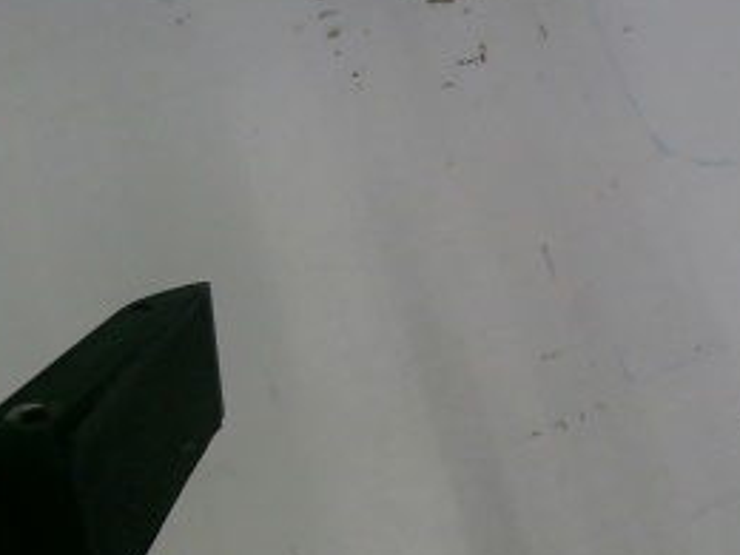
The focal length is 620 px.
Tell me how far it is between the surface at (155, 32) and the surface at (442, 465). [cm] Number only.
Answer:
22.6
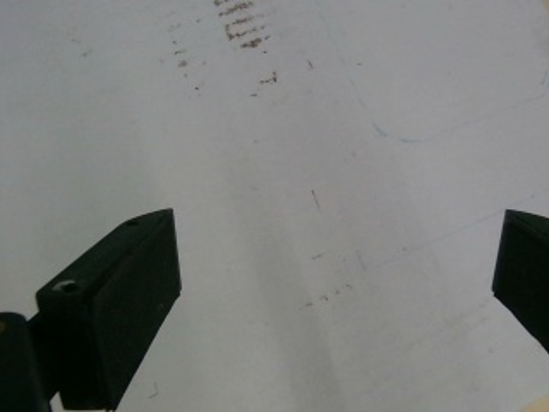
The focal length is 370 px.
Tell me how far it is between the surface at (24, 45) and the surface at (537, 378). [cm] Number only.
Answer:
42.5
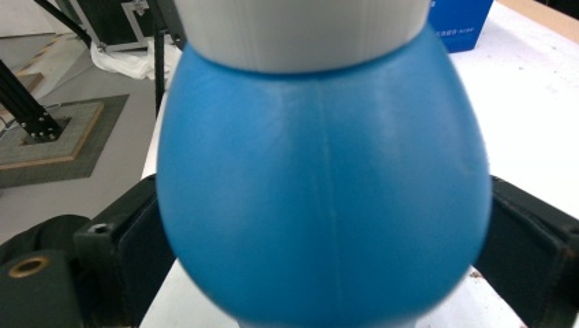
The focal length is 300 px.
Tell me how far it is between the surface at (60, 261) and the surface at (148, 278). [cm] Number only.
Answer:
2.0
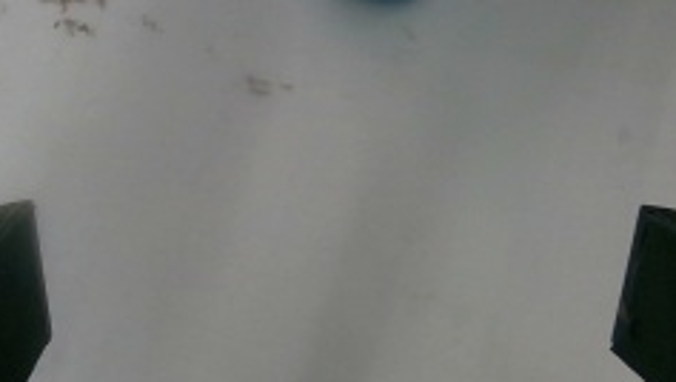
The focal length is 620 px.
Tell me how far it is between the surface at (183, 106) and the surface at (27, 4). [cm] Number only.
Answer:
6.9
